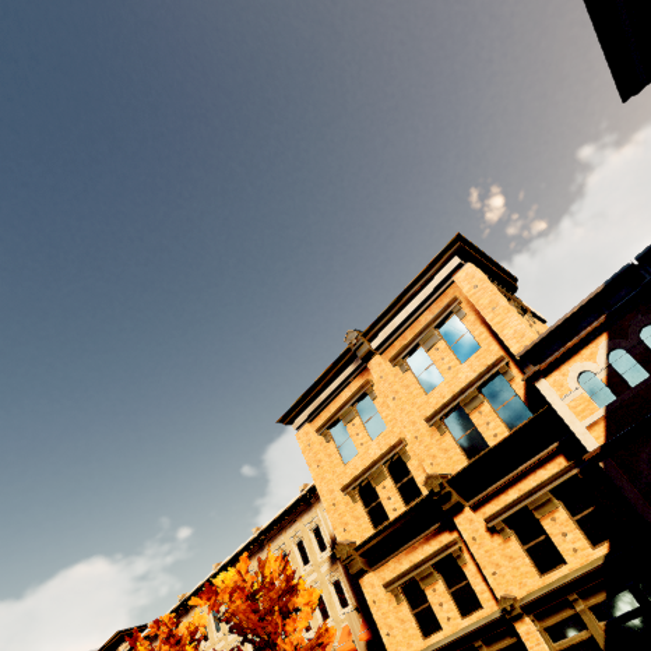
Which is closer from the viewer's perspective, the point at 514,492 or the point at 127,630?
the point at 514,492

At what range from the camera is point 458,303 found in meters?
16.6

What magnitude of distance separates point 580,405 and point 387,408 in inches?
289

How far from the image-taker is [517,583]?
1276cm

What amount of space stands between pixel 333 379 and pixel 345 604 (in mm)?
12150

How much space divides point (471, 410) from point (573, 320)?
443 cm

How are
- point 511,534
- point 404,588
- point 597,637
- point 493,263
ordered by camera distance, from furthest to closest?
point 493,263 > point 404,588 > point 511,534 > point 597,637

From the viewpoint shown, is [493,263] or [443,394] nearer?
[443,394]

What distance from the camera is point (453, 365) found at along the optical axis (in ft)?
53.3

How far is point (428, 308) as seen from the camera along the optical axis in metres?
17.6

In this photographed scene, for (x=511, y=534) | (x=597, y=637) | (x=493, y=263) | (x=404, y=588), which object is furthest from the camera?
(x=493, y=263)

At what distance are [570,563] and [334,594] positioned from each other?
1439cm

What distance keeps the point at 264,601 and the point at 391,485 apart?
662 centimetres

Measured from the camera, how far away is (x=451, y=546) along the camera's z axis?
565 inches

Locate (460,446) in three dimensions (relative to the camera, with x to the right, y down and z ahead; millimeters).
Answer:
(4841, 4359, 15352)

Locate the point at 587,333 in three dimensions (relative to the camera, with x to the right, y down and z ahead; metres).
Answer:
(7.52, 0.27, 12.47)

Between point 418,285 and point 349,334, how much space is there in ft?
11.7

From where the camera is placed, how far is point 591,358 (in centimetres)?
1238

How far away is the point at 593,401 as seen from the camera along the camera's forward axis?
12184mm

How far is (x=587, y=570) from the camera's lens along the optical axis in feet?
36.7

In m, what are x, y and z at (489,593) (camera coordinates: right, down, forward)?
(5.27, 8.59, 13.25)

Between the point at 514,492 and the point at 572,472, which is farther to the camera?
the point at 514,492

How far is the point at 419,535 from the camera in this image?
15.5m
